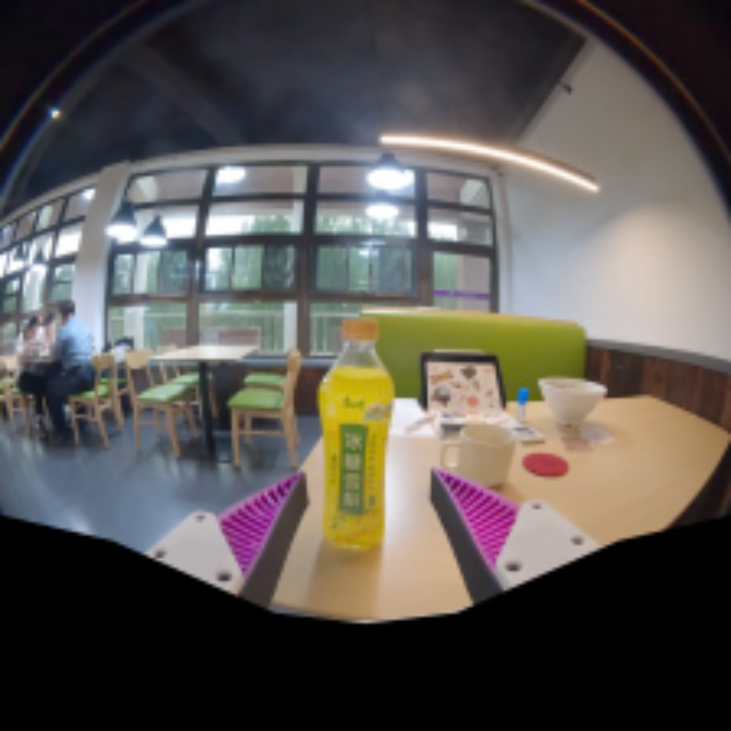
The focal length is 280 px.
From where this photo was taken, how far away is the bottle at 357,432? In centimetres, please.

Around 21.7cm.

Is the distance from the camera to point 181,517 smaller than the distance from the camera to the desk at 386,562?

No.

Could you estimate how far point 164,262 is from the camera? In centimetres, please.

Around 277.1cm.

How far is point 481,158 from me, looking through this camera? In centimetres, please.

Around 270.2cm.

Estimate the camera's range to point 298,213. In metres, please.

Around 3.019m.

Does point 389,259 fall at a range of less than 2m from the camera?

No.

